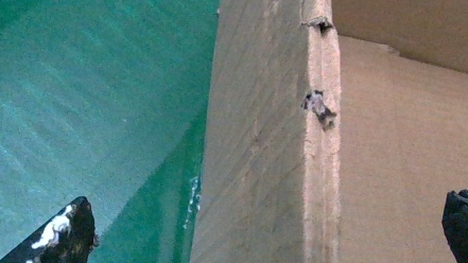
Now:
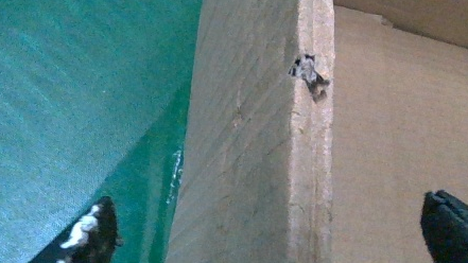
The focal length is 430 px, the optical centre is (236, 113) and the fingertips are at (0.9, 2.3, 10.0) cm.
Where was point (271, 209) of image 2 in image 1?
[288, 225]
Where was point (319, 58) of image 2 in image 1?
[327, 93]
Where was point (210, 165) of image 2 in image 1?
[230, 189]
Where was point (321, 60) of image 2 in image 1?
[328, 95]
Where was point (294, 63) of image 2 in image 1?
[305, 97]
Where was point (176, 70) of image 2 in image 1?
[193, 99]
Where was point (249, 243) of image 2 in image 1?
[270, 256]
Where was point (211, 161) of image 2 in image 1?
[231, 185]
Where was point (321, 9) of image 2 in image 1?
[328, 49]
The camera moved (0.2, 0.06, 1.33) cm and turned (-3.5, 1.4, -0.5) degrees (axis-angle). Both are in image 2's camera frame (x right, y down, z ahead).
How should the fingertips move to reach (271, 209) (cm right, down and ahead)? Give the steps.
Same point in image 1: (288, 225)
Lens distortion: small, but the shift is too small to rely on once the turn is undone
Estimated depth ~ 8.0 cm
Right of the camera = (x - centre x) * depth / focal length = (271 - 236) * 8.0 / 430 = 0.7 cm
Down from the camera = (y - centre y) * depth / focal length = (209 - 113) * 8.0 / 430 = 1.8 cm
Offset = (right, down, depth) - fingertips = (0.7, 1.8, 8.0) - (0.9, 2.3, 10.0) = (-0.2, -0.5, -2.0) cm
Between the fingers? maybe
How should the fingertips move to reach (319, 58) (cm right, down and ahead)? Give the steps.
Same point in image 1: (327, 93)
Lens distortion: small
Without the rotation = (327, 93) rotated by (3.5, -1.4, 0.5) degrees = (317, 67)
Disparity in y = 67 - 58 = 9 px, too small to triangulate
Estimated depth ~ 8.6 cm
Right of the camera = (x - centre x) * depth / focal length = (319 - 236) * 8.6 / 430 = 1.7 cm
Down from the camera = (y - centre y) * depth / focal length = (58 - 113) * 8.6 / 430 = -1.1 cm
Offset = (right, down, depth) - fingertips = (1.7, -1.1, 8.6) - (0.9, 2.3, 10.0) = (0.8, -3.4, -1.4) cm
Between the fingers? no
